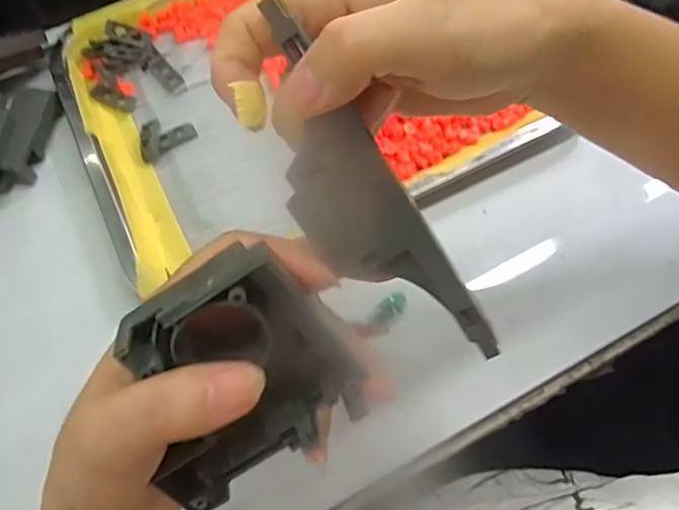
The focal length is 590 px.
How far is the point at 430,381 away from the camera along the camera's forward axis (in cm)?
39.4

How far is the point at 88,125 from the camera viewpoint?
421 mm

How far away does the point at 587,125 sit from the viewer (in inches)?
9.74

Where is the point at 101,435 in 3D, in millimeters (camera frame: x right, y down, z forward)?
(-71, 53, 181)

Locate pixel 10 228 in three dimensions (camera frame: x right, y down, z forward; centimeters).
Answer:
(-23.6, -2.0, 42.0)

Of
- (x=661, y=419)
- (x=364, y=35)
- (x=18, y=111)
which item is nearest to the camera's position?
(x=364, y=35)

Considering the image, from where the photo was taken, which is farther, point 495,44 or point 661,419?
point 661,419

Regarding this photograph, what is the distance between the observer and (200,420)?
0.559 feet

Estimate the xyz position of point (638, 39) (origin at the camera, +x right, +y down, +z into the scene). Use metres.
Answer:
(0.113, -0.082, 0.217)

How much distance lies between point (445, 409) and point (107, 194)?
266 millimetres

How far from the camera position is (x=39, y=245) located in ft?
1.41

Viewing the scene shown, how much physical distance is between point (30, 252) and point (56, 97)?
0.12 m

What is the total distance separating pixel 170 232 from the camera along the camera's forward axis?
0.40 meters

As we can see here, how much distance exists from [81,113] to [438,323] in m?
0.30

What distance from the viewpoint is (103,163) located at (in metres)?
0.41

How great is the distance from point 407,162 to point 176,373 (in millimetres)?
265

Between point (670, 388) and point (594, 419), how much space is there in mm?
117

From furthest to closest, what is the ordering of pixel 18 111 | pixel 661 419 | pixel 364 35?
pixel 661 419
pixel 18 111
pixel 364 35

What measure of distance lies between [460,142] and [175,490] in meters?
0.29

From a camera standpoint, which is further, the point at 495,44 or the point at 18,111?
the point at 18,111

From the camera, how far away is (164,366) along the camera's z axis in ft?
0.60

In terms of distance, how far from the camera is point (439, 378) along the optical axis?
0.39 m
